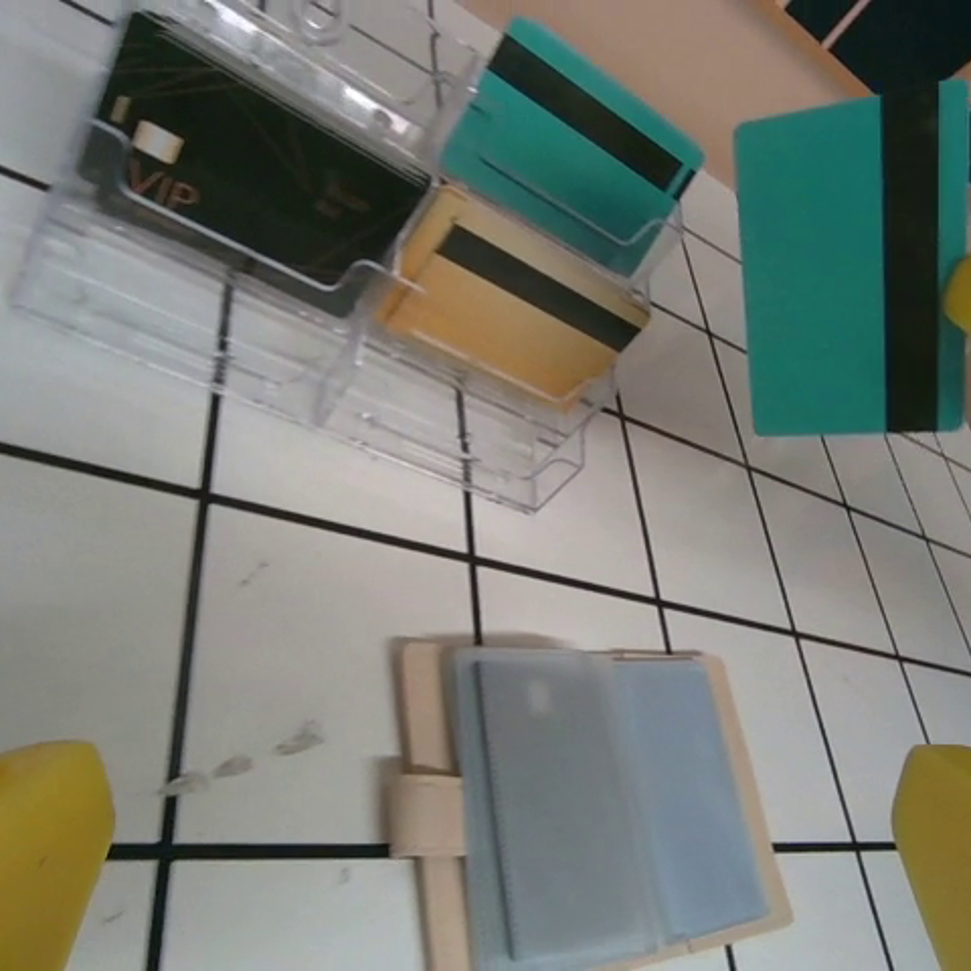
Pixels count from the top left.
[INFO] offset from gripper axis to the teal card seen at (820, 253): 8.2 centimetres right and 3.6 centimetres up
[INFO] tool tip to the holder seen at (658, 779): 21.7 centimetres
[INFO] the tray seen at (516, 435) sideways correction: 0.8 centimetres right
